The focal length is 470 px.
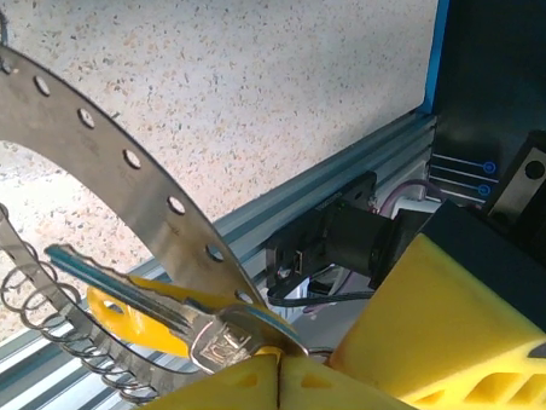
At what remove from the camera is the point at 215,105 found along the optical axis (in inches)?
12.34

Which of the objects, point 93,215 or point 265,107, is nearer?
point 93,215

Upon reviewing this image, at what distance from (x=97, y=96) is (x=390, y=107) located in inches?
15.43

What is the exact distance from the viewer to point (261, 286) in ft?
1.395

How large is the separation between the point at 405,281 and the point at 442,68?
0.636m

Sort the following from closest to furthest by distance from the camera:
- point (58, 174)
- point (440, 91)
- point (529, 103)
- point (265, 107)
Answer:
point (58, 174) < point (265, 107) < point (529, 103) < point (440, 91)

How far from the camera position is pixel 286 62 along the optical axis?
1.192 ft

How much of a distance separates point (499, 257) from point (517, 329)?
28mm

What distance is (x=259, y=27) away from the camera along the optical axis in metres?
0.326

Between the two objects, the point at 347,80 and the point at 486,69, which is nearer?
the point at 347,80

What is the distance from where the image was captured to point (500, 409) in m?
0.105

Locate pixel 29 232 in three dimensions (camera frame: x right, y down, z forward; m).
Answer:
(-0.121, 0.014, 0.232)

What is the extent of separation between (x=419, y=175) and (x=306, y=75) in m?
0.381

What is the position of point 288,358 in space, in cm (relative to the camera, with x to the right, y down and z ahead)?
(0.3, 2.8, 8.5)

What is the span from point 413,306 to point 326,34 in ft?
1.113

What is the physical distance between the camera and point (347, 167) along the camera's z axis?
504mm

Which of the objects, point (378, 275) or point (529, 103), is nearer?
point (378, 275)

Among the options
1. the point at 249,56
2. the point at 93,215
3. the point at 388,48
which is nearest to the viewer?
the point at 93,215

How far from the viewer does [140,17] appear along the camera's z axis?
248 mm

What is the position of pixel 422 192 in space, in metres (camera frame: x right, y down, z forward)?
(0.220, -0.018, 0.693)

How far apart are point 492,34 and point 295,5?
38.7 centimetres

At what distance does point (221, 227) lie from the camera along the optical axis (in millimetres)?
360

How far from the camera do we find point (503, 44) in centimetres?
61.3
